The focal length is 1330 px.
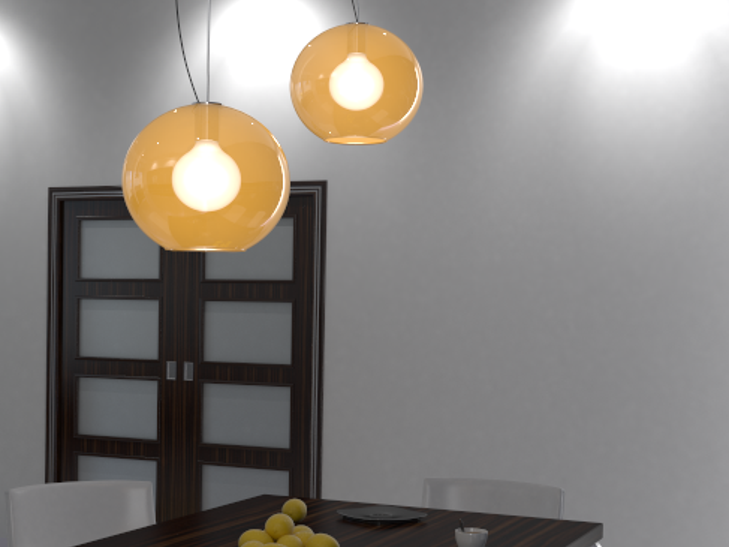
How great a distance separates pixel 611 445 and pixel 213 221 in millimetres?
4066

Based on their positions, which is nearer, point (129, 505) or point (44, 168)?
point (129, 505)

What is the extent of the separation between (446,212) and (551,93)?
0.77 metres

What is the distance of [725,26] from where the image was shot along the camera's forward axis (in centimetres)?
623

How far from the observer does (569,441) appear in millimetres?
6440

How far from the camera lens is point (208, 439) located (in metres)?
7.24

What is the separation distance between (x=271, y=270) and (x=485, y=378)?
1.33 metres

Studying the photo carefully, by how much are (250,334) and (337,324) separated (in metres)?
0.53

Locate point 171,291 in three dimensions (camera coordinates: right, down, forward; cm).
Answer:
(-107, 10, 734)

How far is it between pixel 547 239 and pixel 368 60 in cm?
322

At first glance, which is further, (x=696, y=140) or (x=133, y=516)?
(x=696, y=140)

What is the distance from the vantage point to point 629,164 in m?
6.38

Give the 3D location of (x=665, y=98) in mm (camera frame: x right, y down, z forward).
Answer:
(1401, -813, 6323)

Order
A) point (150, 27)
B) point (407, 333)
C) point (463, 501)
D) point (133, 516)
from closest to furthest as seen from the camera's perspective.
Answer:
point (133, 516) < point (463, 501) < point (407, 333) < point (150, 27)

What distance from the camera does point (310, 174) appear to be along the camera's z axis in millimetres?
7006

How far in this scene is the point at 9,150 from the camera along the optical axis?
775cm

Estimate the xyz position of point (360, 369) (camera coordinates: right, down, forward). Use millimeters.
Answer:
(-24, 497, 6869)

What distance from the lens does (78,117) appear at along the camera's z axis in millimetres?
7572

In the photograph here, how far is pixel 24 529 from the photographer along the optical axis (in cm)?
420

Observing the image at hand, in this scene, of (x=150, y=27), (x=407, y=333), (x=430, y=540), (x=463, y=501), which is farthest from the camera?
(x=150, y=27)

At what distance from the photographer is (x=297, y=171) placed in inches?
277

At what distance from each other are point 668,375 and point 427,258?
4.34 feet

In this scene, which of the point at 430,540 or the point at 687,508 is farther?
the point at 687,508
